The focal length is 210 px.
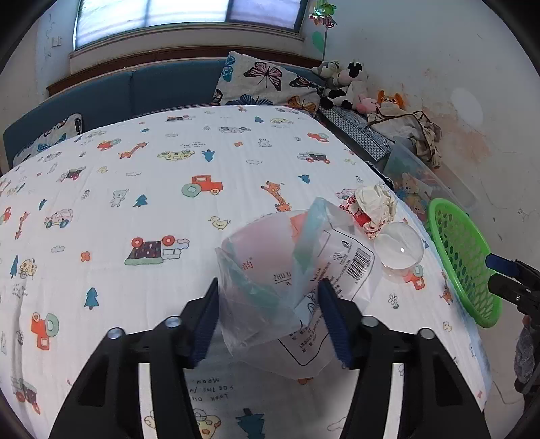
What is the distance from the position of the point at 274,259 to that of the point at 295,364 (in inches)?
2.44

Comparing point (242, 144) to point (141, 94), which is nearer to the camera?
point (242, 144)

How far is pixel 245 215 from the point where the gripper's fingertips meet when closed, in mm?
86

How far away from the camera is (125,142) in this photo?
251 millimetres

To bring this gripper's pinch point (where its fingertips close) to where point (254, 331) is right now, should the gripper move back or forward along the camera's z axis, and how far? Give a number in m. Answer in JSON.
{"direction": "back", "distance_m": 0.037}

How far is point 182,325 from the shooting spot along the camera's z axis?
73 mm

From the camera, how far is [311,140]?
1.101 feet

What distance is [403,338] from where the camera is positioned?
0.209ft

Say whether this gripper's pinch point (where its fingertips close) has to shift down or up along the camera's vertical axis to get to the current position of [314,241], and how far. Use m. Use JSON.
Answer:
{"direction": "up", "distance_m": 0.028}

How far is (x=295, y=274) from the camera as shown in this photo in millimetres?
111

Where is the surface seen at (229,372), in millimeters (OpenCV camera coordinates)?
(-25, 92, 110)

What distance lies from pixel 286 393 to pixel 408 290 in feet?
0.511

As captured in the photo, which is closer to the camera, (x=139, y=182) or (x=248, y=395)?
(x=248, y=395)

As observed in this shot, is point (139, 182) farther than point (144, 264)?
Yes

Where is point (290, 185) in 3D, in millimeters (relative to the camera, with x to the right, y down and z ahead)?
(25, -52, 240)

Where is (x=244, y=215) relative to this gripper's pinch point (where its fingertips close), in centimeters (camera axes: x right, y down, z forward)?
(-2.3, -4.9, 6.7)

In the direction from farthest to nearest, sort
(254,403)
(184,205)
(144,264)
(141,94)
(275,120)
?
1. (141,94)
2. (275,120)
3. (184,205)
4. (144,264)
5. (254,403)

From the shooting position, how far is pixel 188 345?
0.065 m

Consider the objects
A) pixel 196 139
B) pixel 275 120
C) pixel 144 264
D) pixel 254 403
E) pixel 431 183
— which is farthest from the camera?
pixel 431 183

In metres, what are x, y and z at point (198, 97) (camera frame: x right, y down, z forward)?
(-0.365, -0.688, 0.875)

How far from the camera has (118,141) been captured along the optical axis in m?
0.251

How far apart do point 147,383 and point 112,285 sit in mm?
81

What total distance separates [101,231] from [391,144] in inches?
41.19

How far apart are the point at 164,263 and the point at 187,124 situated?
0.267m

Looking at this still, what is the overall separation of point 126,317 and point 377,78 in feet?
4.741

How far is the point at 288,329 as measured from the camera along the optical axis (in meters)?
0.093

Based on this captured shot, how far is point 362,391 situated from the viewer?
0.041 meters
